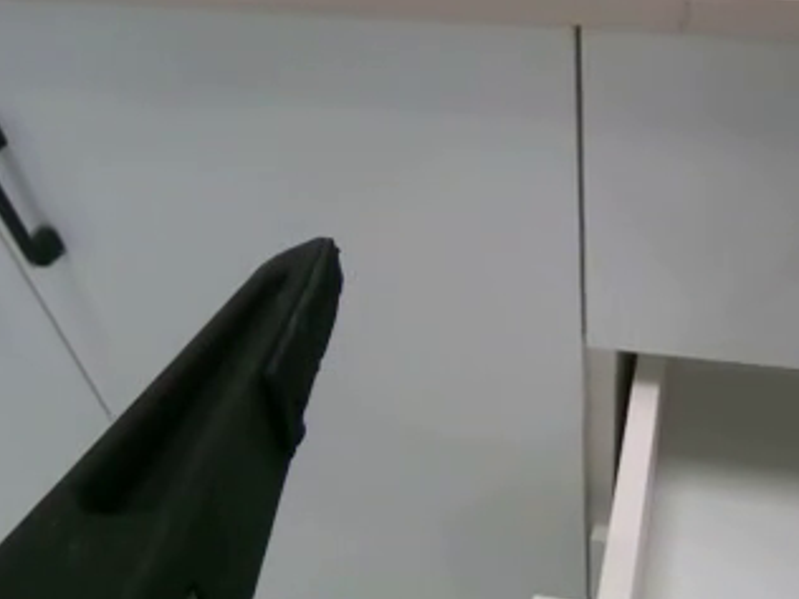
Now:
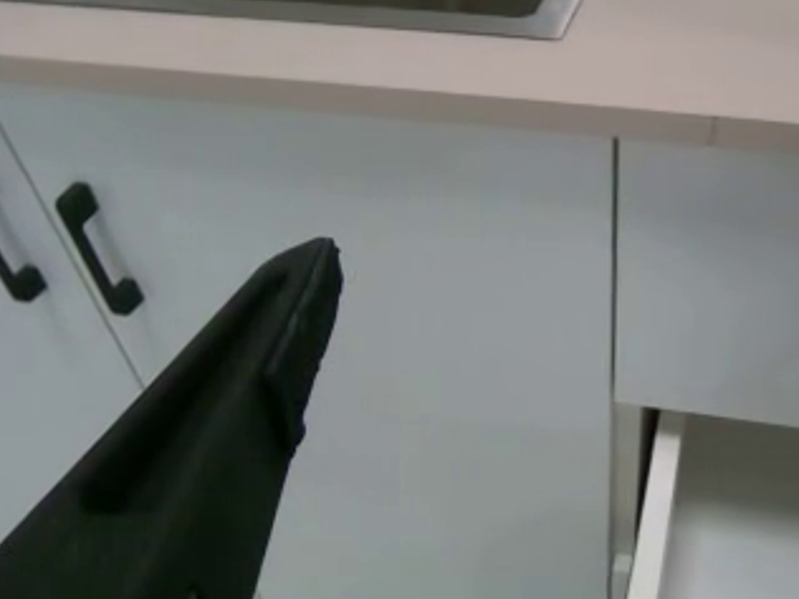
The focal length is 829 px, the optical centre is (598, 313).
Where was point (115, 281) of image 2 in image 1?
[31, 229]
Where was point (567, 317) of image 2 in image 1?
[532, 248]
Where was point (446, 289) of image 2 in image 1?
[397, 221]
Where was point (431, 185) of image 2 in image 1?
[374, 96]
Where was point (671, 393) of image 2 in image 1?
[646, 331]
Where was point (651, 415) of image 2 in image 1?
[627, 362]
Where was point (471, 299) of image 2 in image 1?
[425, 231]
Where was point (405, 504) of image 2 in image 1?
[366, 474]
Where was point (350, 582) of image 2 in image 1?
[311, 566]
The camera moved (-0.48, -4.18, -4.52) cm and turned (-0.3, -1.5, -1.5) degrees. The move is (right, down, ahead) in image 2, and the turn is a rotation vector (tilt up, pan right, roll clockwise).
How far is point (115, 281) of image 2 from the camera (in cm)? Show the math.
Match in image 1: (31, 229)
Lens distortion: small
Corrected for the turn = (31, 229) rotated by (0.3, 1.5, 1.5) degrees = (64, 212)
Parallax in y = 212 - 281 = -69 px
Pixels from centre = 212 - 313 = -101 px
Depth = (focal length * move down - pixels from centre * move ahead) / parallax = (829 * (-4.18) - (-101) * (-4.52)) / (-69) = (-3465.22 - 456.52) / (-69) = -3921.74 / (-69) = 56.8 cm
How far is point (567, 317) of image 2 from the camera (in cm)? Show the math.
Match in image 1: (532, 248)
Lens distortion: small
Corrected for the turn = (532, 248) rotated by (0.3, 1.5, 1.5) degrees = (556, 242)
Parallax in y = 242 - 317 = -75 px
Pixels from centre = 242 - 313 = -71 px
Depth = (focal length * move down - pixels from centre * move ahead) / parallax = (829 * (-4.18) - (-71) * (-4.52)) / (-75) = (-3465.22 - 320.92) / (-75) = -3786.14 / (-75) = 50.5 cm
